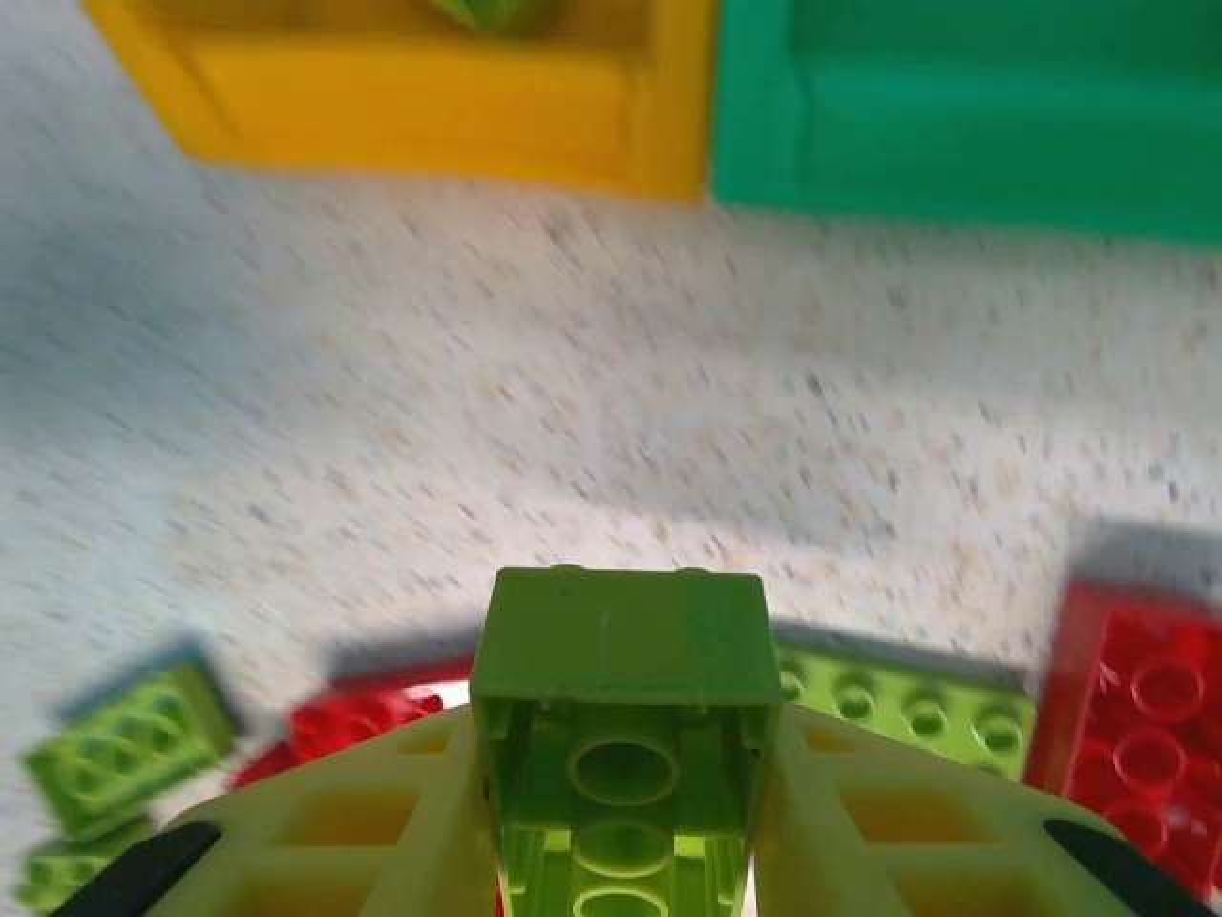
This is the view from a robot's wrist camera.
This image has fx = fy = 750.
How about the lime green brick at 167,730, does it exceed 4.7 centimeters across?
no

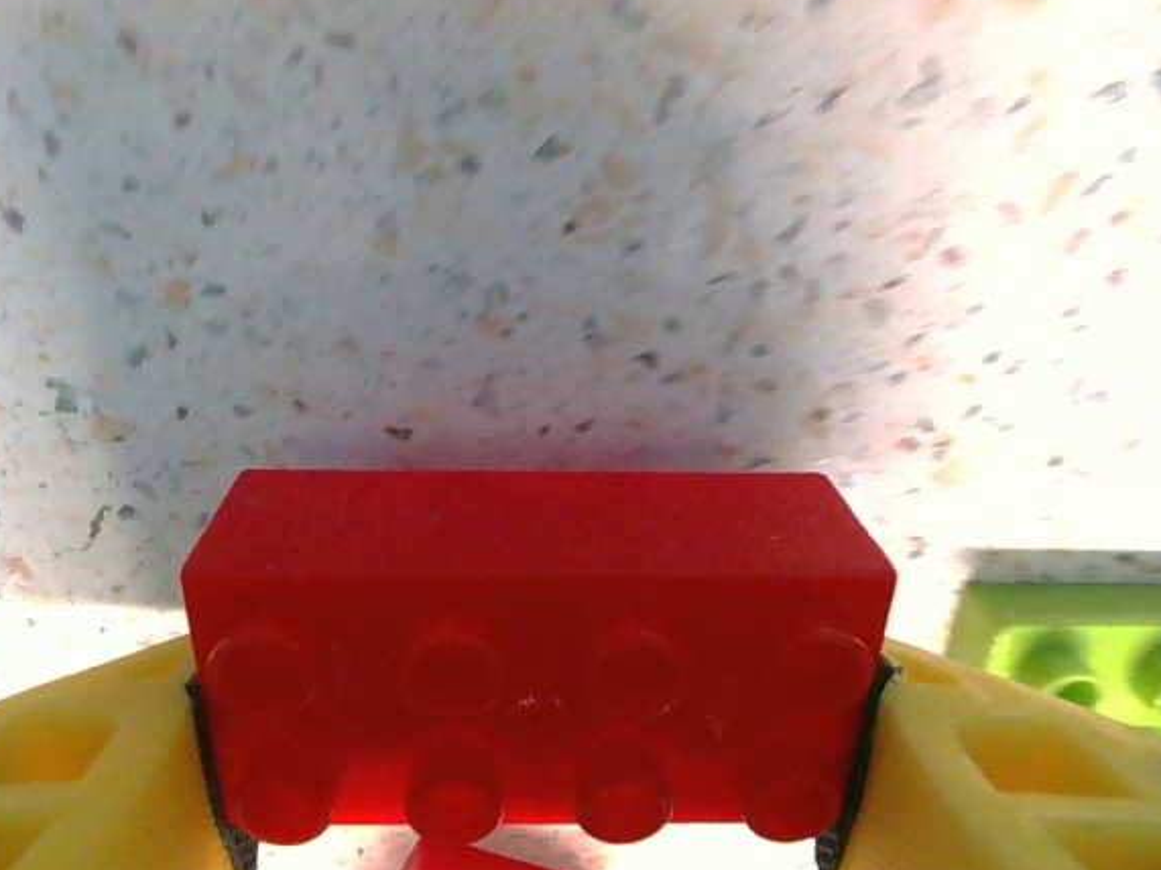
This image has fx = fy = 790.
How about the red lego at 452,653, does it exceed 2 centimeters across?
yes

